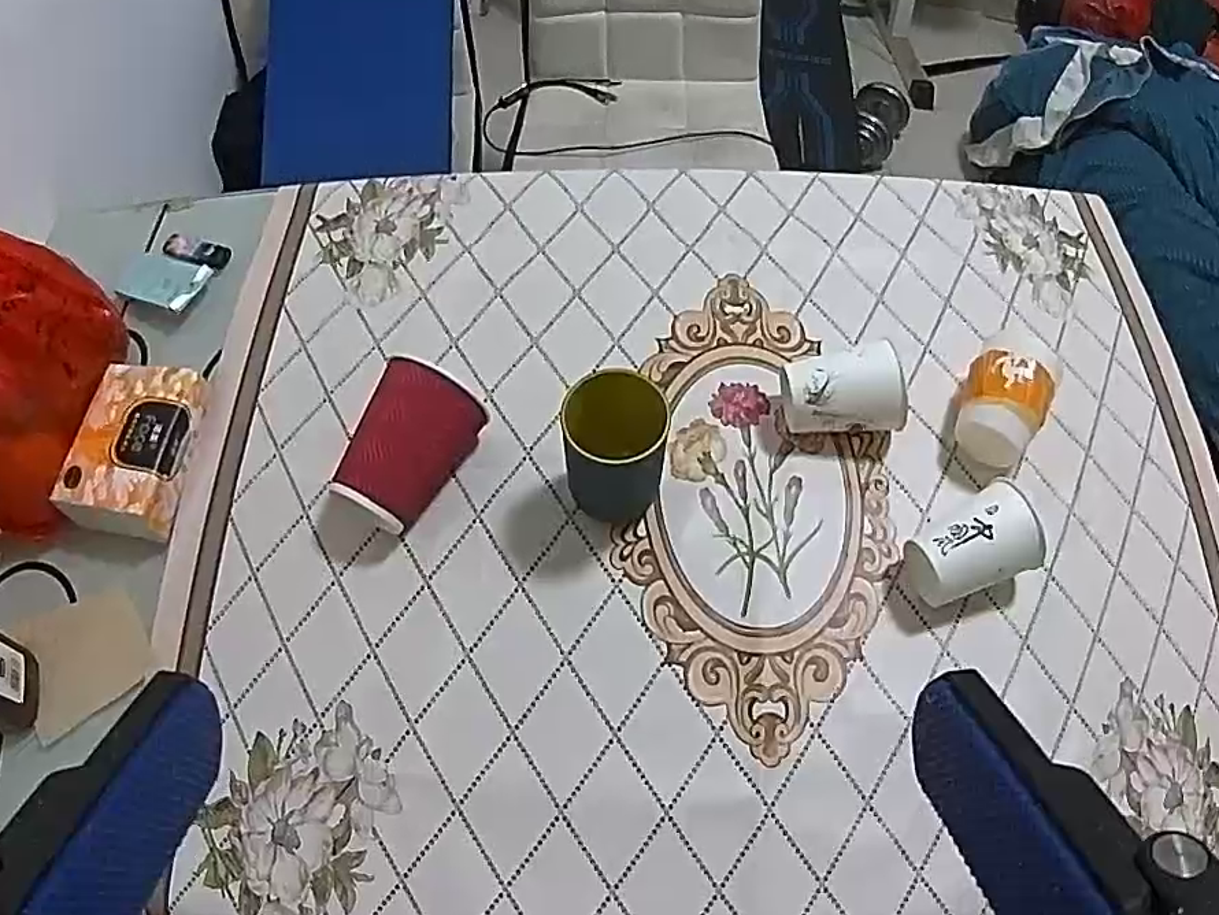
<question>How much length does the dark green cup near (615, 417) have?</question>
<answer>11.1 centimeters</answer>
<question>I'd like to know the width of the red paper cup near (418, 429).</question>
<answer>7.8 centimeters</answer>
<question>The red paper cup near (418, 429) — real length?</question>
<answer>11.3 centimeters</answer>
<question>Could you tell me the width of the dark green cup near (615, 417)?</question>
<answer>6.8 centimeters</answer>
